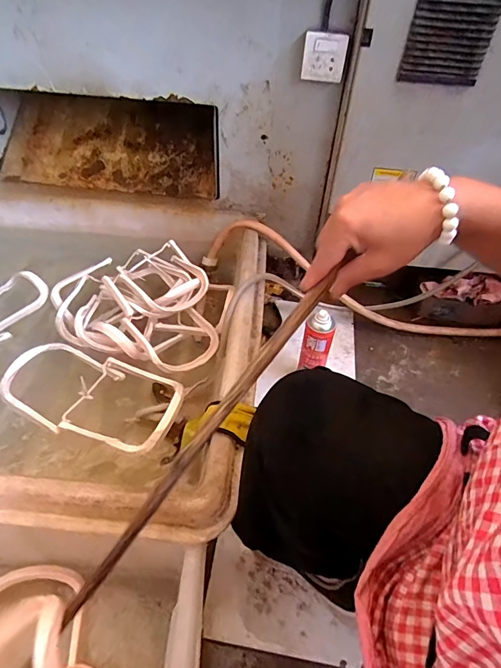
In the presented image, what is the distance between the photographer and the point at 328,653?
2.162ft

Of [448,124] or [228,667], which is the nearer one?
[228,667]

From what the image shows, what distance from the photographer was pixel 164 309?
90.7 cm

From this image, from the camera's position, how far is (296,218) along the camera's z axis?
1120 mm

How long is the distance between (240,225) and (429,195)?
751mm

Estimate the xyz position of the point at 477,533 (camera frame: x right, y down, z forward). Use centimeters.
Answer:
(13.5, 11.8, 24.2)

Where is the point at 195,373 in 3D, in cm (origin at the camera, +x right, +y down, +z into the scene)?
(-11.3, 7.9, 82.7)

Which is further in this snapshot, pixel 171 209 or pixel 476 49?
pixel 171 209

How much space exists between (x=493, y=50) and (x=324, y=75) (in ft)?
1.132

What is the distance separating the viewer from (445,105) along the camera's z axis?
0.844 metres

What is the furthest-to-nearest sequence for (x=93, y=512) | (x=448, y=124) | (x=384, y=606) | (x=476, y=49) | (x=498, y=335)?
(x=498, y=335)
(x=448, y=124)
(x=476, y=49)
(x=93, y=512)
(x=384, y=606)

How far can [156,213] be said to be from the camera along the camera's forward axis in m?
1.047

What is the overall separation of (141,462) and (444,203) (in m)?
0.593

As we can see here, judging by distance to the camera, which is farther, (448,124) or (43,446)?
(448,124)

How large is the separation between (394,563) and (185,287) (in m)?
0.719

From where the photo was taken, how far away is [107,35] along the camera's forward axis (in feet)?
2.641

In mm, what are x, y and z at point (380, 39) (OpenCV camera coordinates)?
(264, -599, 744)

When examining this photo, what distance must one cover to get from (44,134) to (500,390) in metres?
1.449

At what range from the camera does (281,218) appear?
3.671 ft

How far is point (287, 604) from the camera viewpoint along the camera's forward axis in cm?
69.8

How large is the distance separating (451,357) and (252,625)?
32.23 inches

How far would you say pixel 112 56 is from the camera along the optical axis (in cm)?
83.7

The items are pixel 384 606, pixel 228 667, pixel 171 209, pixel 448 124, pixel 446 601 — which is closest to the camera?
pixel 446 601
